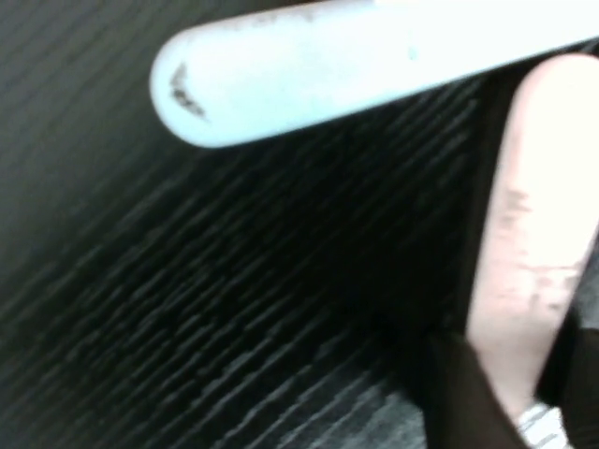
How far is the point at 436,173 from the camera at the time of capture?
0.117 m

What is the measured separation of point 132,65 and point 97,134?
0.051 ft

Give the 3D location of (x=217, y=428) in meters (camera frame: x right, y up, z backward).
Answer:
(-0.018, -0.044, -0.127)

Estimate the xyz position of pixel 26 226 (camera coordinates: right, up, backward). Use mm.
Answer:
(-57, 1, -120)

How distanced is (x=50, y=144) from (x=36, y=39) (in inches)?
0.81

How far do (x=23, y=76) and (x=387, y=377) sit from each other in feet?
0.323

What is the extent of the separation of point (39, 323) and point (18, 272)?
12 mm

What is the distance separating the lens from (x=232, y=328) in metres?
0.123

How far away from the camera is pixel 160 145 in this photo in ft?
0.382

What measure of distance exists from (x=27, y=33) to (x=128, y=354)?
0.228ft

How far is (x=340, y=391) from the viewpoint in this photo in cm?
12.5

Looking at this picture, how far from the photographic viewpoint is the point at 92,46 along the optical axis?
11.3 cm

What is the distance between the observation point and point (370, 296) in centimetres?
12.1

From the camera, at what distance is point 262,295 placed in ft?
0.399

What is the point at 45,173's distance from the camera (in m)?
0.118

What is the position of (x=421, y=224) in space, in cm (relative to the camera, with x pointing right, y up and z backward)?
(2.6, 0.2, -11.8)

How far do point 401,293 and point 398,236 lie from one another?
0.012 meters

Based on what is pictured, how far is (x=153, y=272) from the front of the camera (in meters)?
0.121
